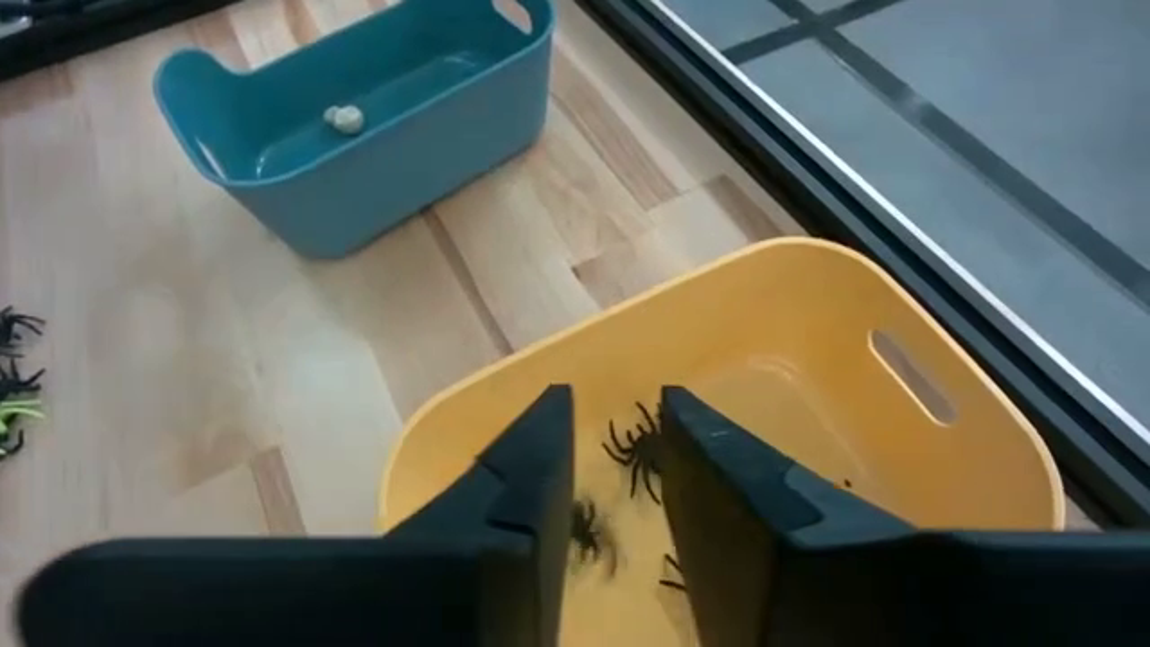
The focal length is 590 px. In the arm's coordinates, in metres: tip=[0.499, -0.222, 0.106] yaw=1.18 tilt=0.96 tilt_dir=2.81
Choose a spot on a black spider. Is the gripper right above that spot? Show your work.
Black spider: at (633, 443)
Where the gripper would land: (627, 540)
Gap right in the picture ≈ 0.003 m
Gap up in the picture ≈ 0.032 m
Picture right, in the arm's axes = (cos(yaw), sin(yaw)) = (cos(1.18), sin(1.18)) = (0.381, 0.925)
Picture up, in the arm's axes = (-sin(yaw), cos(yaw)) = (-0.925, 0.381)
Move = gap right * picture right + gap up * picture up = 0.003 * (0.381, 0.925) + 0.032 * (-0.925, 0.381) = (-0.028, 0.015) m
Goal = tip + move = (0.499, -0.222) + (-0.028, 0.015) = (0.471, -0.207) m
Distance to move = sqrt((-0.028)^2 + 0.015^2) = 0.032 m
Lined up (within 0.02 m)? 0.032 >= 0.02, so no
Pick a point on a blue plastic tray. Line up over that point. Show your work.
Blue plastic tray: at (387, 126)
Where the gripper would land: (627, 540)
Gap right in the picture ≈ -0.081 m
Gap up in the picture ≈ 0.130 m
Picture right, in the arm's axes = (cos(yaw), sin(yaw)) = (cos(1.18), sin(1.18)) = (0.381, 0.925)
Picture up, in the arm's axes = (-sin(yaw), cos(yaw)) = (-0.925, 0.381)
Move = gap right * picture right + gap up * picture up = -0.081 * (0.381, 0.925) + 0.130 * (-0.925, 0.381) = (-0.151, -0.025) m
Goal = tip + move = (0.499, -0.222) + (-0.151, -0.025) = (0.348, -0.247) m
Distance to move = sqrt((-0.151)^2 + (-0.025)^2) = 0.153 m
Lined up before the move (within 0.02 m)? 0.153 >= 0.02, so no
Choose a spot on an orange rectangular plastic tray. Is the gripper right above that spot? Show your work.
Orange rectangular plastic tray: at (935, 471)
Where the gripper would land: (627, 540)
Gap right in the picture ≈ 0.091 m
Gap up in the picture ≈ 0.013 m
Picture right, in the arm's axes = (cos(yaw), sin(yaw)) = (cos(1.18), sin(1.18)) = (0.381, 0.925)
Picture up, in the arm's axes = (-sin(yaw), cos(yaw)) = (-0.925, 0.381)
Move = gap right * picture right + gap up * picture up = 0.091 * (0.381, 0.925) + 0.013 * (-0.925, 0.381) = (0.023, 0.089) m
Goal = tip + move = (0.499, -0.222) + (0.023, 0.089) = (0.522, -0.133) m
Distance to move = sqrt(0.023^2 + 0.089^2) = 0.092 m
Lined up (within 0.02 m)? 0.092 >= 0.02, so no
